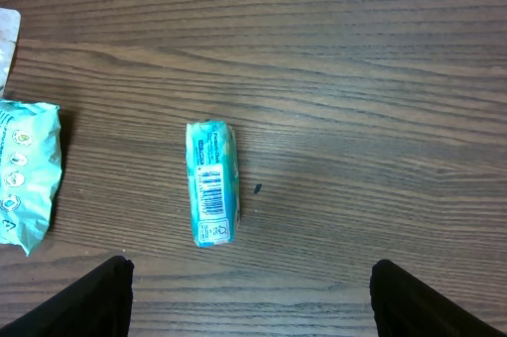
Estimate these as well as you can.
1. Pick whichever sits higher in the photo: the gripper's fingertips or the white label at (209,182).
The white label at (209,182)
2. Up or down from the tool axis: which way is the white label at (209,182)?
down
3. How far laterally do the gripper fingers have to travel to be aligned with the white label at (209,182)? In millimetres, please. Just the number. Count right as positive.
-30
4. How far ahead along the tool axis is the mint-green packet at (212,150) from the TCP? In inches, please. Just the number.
4.1
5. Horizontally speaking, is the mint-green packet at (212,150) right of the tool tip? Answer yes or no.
No
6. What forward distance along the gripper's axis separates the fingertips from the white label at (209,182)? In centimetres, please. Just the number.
9.5
